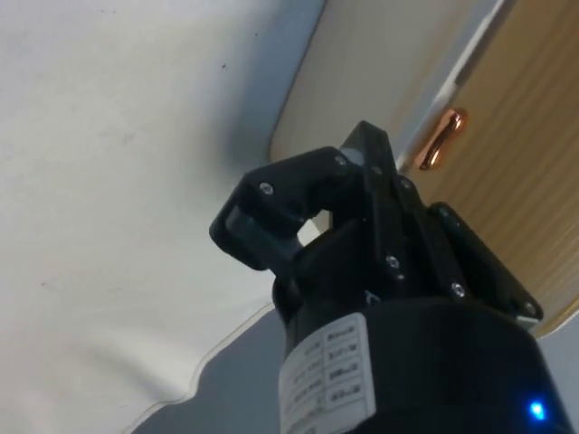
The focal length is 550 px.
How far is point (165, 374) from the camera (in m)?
0.709
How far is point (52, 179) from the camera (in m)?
0.387
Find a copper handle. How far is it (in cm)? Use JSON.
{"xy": [450, 124], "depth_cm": 33.0}
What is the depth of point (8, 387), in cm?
53.6
